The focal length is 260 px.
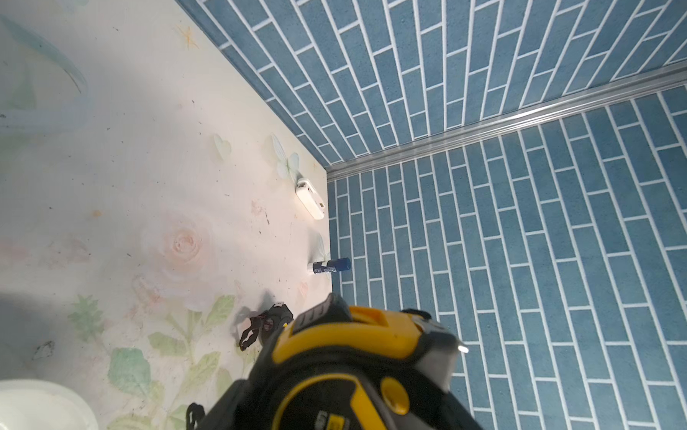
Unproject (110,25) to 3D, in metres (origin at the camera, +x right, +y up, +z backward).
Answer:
(-0.234, 0.178, -0.266)

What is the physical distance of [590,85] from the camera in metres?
0.61

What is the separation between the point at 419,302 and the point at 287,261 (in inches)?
13.56

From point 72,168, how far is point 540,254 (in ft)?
2.48

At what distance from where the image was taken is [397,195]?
2.329 feet

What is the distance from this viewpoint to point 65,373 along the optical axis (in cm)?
18.0

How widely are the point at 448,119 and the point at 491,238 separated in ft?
0.96

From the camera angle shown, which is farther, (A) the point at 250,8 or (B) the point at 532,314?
(B) the point at 532,314

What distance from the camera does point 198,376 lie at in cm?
27.9

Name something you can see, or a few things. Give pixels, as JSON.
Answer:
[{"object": "box", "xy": [27, 416]}, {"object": "yellow-and-black tape measure", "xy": [353, 347]}]

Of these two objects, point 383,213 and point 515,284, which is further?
point 383,213

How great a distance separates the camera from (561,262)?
1.811 ft

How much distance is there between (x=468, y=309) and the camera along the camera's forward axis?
1.922ft

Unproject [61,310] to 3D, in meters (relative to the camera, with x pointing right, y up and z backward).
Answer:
(-0.219, -0.068, -0.186)

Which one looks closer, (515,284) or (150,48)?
(150,48)

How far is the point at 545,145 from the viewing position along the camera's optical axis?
62.5cm

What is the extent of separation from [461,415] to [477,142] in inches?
28.28

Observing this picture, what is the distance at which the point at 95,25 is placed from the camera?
25.2cm
